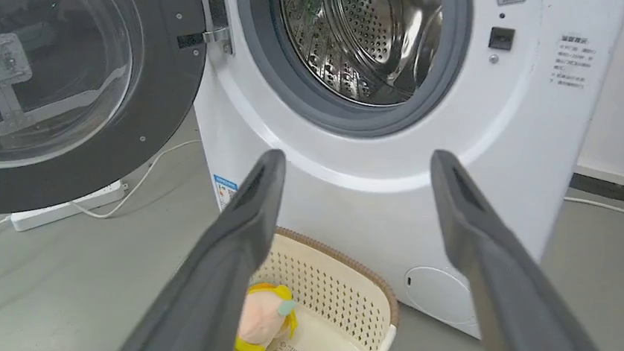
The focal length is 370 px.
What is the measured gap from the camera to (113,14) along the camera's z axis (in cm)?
46.6

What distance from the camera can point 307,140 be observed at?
1.913 feet

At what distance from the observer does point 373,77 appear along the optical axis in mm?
842

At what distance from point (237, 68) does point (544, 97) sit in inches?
17.74

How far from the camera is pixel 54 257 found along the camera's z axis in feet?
2.744

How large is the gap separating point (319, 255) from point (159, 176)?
653 millimetres

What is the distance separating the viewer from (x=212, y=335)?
0.227 ft

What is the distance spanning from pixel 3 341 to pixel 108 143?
0.421m

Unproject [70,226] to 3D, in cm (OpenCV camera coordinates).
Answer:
(-56.4, 11.6, 91.7)

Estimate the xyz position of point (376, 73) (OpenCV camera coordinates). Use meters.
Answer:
(0.152, -0.243, 0.838)

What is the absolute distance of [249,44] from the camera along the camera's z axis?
1.819ft

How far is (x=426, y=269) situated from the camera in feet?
1.795

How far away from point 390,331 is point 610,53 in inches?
14.75

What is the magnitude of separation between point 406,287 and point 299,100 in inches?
13.48

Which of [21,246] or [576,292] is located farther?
[21,246]

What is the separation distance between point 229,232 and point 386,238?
50.1cm

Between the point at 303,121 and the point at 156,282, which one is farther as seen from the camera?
the point at 156,282

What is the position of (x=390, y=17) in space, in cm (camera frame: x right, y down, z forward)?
(17.0, -34.5, 75.7)

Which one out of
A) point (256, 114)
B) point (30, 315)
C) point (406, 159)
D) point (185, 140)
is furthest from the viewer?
point (185, 140)

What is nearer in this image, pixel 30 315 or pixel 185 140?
pixel 30 315

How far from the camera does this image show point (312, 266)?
0.606 meters

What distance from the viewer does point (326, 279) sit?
23.53 inches

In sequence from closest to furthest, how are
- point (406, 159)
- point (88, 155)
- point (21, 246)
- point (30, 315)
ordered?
1. point (406, 159)
2. point (88, 155)
3. point (30, 315)
4. point (21, 246)
